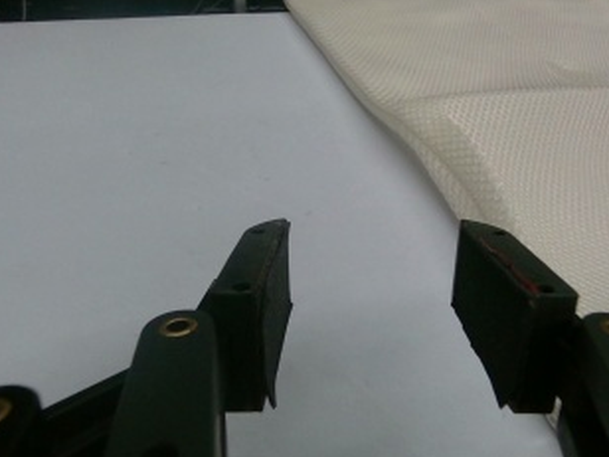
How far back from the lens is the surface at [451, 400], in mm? 157 millimetres
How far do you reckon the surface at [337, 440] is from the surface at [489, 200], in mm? 125 millimetres
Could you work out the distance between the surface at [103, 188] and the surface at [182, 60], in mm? 128 millimetres
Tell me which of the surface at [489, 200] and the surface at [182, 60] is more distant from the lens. the surface at [182, 60]
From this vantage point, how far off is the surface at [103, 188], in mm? 216 millimetres
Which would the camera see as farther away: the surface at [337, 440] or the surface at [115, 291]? the surface at [115, 291]
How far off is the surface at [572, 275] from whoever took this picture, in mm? 193 millimetres
